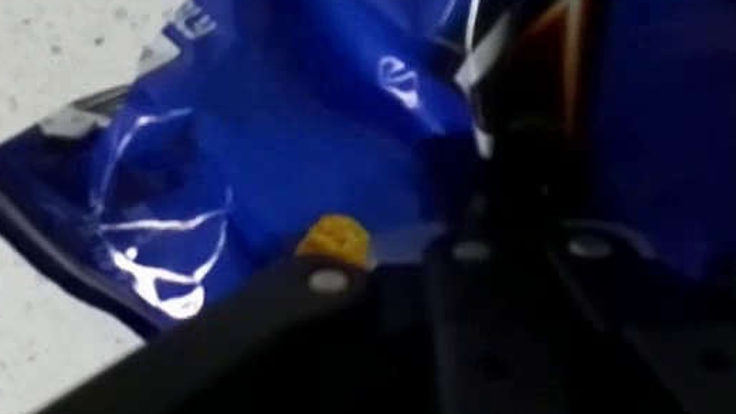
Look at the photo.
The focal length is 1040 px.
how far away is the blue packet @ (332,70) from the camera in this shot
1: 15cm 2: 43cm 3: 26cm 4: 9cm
1: 15cm

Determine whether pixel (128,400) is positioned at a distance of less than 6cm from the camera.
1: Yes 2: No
2: No

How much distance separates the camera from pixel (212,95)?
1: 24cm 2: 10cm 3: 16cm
3: 16cm

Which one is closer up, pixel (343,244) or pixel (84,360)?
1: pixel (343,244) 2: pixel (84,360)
1: pixel (343,244)

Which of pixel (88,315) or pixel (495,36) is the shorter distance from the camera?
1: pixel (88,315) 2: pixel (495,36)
2: pixel (495,36)

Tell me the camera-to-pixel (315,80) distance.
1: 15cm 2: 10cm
1: 15cm

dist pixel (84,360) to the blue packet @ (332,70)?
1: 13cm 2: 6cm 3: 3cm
1: 13cm

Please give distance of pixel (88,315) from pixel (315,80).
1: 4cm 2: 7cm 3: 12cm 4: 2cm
3: 12cm

